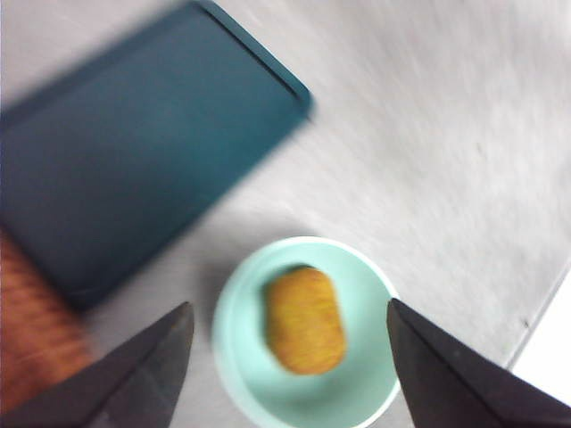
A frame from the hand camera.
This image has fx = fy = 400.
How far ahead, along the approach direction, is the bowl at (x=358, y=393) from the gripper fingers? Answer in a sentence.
The bowl at (x=358, y=393) lies ahead of the gripper tips, along the gripper axis, by 0.108 meters.
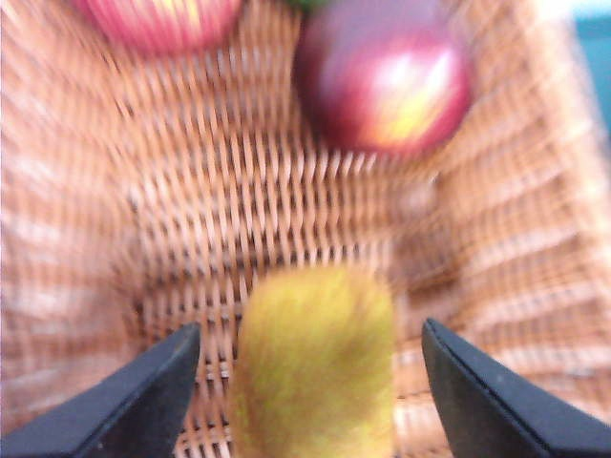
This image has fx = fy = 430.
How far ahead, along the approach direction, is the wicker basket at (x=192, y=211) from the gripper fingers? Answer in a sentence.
The wicker basket at (x=192, y=211) lies ahead of the gripper tips, along the gripper axis, by 0.068 meters.
